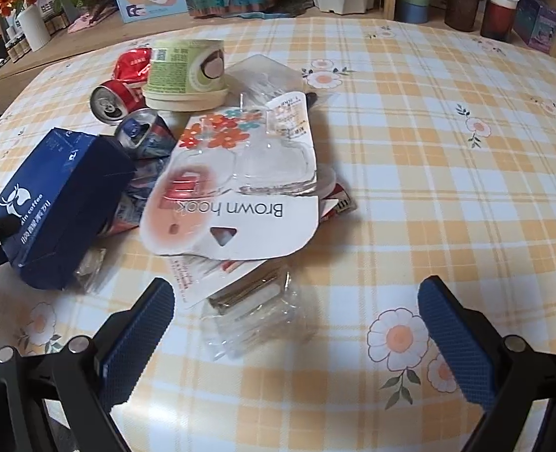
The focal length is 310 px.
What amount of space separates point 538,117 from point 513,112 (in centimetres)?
4.2

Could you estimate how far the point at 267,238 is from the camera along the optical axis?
169mm

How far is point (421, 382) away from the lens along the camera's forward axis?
0.15m

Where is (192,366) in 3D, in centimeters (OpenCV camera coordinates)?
(-5.3, 8.7, 17.0)

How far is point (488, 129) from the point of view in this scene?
25.1 centimetres

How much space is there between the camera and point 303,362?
166 mm

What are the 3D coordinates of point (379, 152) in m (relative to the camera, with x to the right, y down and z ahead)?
(0.086, -0.062, 0.244)

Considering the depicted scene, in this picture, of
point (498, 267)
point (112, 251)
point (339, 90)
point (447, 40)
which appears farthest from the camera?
point (447, 40)

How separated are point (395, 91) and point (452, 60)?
149 mm

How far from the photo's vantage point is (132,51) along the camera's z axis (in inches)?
12.01

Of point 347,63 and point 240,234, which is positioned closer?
point 240,234

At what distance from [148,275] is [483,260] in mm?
240

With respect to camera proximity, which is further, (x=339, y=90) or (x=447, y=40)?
(x=447, y=40)

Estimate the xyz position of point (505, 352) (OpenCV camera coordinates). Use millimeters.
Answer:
(61, 37, 61)

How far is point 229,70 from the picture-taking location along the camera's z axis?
0.30 meters

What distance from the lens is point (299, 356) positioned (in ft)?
0.55

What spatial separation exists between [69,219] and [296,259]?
6.52 inches

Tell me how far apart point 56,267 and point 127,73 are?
25.7 cm

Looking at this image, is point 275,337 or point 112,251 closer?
point 275,337

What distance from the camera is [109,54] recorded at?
1.469ft

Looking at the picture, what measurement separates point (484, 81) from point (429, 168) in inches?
8.30

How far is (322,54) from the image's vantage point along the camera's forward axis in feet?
1.13

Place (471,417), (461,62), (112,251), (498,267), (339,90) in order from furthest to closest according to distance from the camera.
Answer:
(461,62), (339,90), (112,251), (498,267), (471,417)
